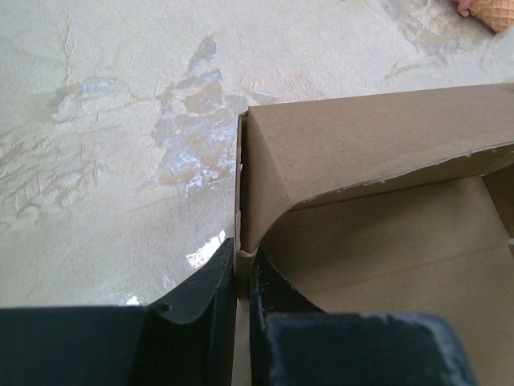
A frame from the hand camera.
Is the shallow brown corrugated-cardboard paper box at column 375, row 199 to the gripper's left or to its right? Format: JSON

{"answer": "right"}

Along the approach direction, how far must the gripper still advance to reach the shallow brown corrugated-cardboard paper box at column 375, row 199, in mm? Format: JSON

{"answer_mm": 53}

